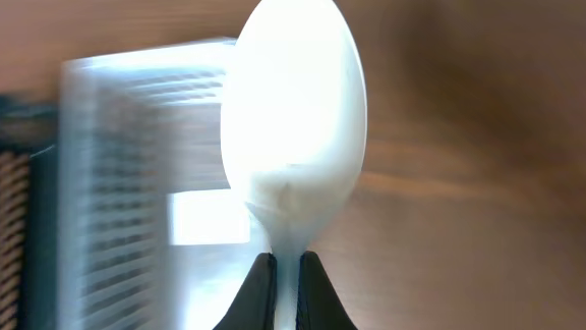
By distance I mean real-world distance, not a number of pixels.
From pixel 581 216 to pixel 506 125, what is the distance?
84 mm

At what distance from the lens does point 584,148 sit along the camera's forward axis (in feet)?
0.83

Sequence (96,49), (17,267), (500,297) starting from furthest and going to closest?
(96,49) > (17,267) > (500,297)

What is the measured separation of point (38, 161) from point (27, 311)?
13.4 centimetres

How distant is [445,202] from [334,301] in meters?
0.23

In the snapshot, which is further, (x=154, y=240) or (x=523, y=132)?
(x=154, y=240)

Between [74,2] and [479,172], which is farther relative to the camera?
[74,2]

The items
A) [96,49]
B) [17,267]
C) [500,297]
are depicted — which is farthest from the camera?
[96,49]

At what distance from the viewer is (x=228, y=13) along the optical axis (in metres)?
0.31

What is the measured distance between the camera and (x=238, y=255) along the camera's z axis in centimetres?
27.9

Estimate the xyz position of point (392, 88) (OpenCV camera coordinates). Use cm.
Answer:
(8.4, -6.5, 28.0)

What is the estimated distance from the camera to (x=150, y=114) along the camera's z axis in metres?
0.28

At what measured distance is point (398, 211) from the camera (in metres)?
0.27

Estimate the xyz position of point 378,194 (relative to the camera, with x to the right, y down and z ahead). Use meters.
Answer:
(0.070, 0.024, 0.273)

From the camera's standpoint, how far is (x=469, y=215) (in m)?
0.26

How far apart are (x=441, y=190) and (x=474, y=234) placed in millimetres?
41

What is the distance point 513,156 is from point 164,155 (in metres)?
0.29

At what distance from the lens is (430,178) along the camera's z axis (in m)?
0.27

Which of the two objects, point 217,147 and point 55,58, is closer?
point 217,147

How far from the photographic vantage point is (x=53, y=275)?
0.979ft

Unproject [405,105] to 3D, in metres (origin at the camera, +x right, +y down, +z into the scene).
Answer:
(0.094, -0.050, 0.276)

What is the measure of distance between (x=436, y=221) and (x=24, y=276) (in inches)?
13.95

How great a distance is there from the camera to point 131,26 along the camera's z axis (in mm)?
324
